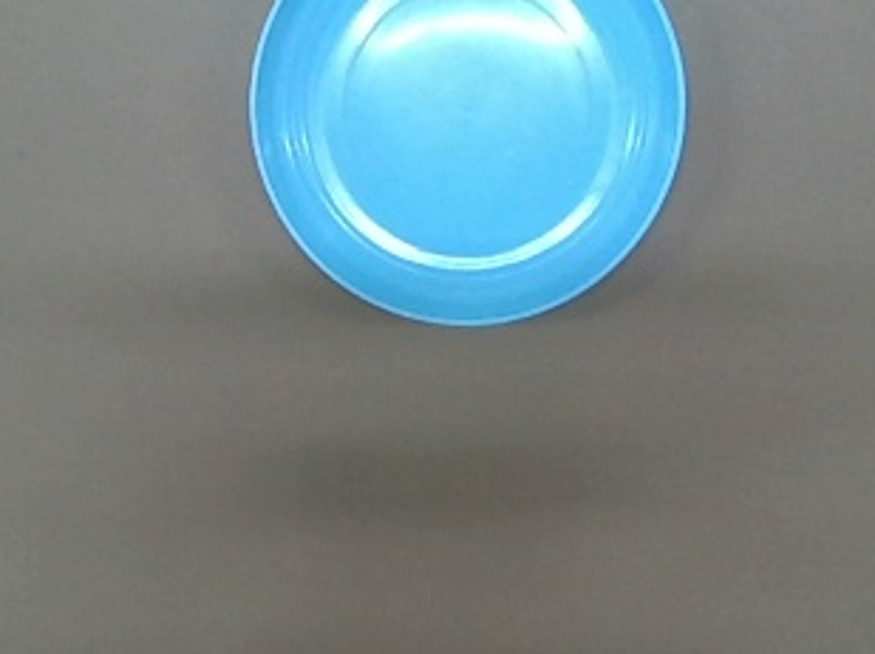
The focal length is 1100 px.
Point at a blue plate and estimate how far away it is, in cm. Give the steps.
Position in the image: (468, 77)
Opposite edges: (253, 104), (683, 104)
Apparent span = 683 - 253 = 430 px
True span ≈ 19.6 cm
Distance = focal length · true span / apparent span = 1100 · 19.6 / 430 = 50.1 cm
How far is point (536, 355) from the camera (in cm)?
54.4
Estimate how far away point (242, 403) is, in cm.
55.4
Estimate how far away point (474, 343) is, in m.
0.543
